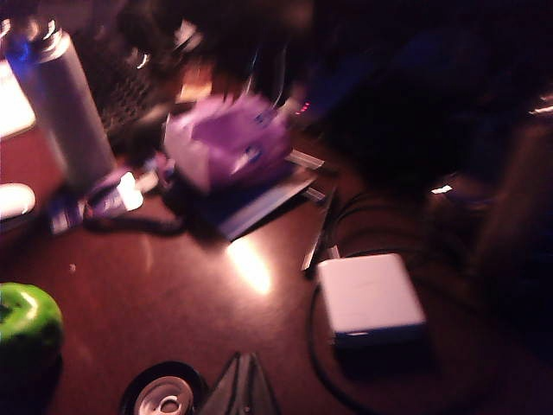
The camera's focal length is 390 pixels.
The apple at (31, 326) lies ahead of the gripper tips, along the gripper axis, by 14.1 centimeters.
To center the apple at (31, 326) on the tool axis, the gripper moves 18.4 centimeters to the left and 15.2 centimeters down.
